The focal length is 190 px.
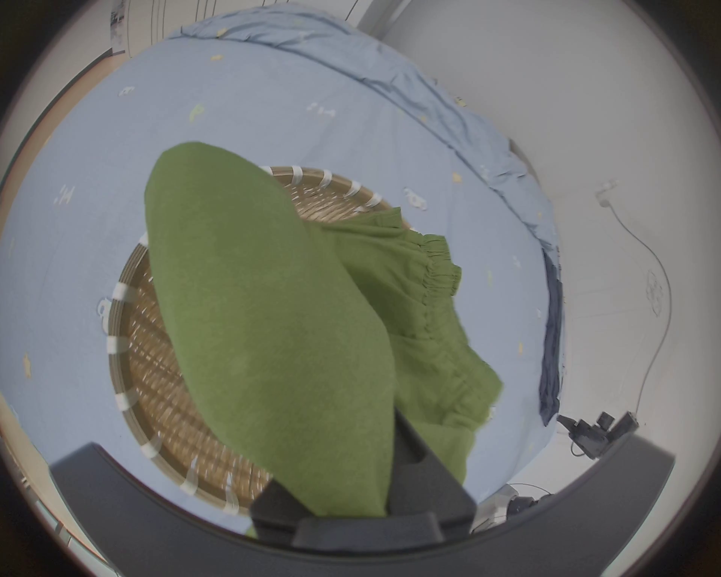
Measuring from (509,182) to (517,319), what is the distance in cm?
44.7

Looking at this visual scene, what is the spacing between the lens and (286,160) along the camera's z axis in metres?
0.218

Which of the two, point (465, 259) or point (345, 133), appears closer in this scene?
point (345, 133)

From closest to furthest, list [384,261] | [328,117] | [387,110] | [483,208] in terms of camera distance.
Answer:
[384,261] < [328,117] < [387,110] < [483,208]

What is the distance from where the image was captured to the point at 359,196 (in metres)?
0.173

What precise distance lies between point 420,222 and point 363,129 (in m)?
0.202

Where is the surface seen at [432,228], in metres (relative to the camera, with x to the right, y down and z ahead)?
(0.124, -0.102, 0.314)

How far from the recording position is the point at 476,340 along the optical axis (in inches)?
12.67

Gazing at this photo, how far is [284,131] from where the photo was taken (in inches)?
8.83

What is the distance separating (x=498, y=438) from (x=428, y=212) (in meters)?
0.537

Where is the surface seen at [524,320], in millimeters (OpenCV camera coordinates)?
(468, 91, 448)

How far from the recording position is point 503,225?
47.2cm

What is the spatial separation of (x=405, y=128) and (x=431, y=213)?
229mm

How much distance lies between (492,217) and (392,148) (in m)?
0.332

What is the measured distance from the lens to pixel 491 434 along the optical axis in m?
0.317

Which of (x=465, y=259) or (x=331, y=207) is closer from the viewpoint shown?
(x=331, y=207)

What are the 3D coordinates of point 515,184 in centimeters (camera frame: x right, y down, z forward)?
(53.8, -36.2, 51.0)

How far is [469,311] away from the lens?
32.4 cm

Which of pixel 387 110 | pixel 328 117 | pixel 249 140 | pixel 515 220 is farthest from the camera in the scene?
pixel 515 220

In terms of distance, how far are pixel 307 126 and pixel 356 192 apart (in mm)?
196

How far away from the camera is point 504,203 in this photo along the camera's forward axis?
52.3 centimetres

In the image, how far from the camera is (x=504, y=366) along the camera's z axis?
0.362m

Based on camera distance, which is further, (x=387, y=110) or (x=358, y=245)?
(x=387, y=110)
